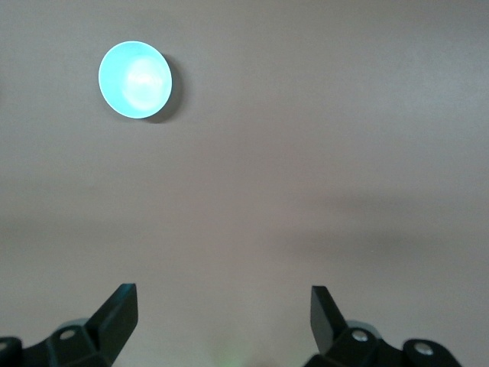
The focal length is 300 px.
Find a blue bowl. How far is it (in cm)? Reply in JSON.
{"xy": [134, 76], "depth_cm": 51.3}
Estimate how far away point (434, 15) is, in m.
0.49
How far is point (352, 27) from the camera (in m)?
0.49
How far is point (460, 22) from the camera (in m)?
0.49
